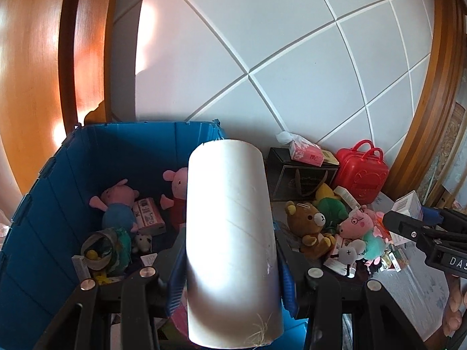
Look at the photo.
Measured against the white cardboard tube, the blue bin @ x=69, y=184 falls to the left in the image.
Relative to the white cardboard tube, the blue bin @ x=69, y=184 in camera depth is farther.
The white cardboard tube is the target; the vertical direction the blue bin @ x=69, y=184 needs to travel in the image is down.
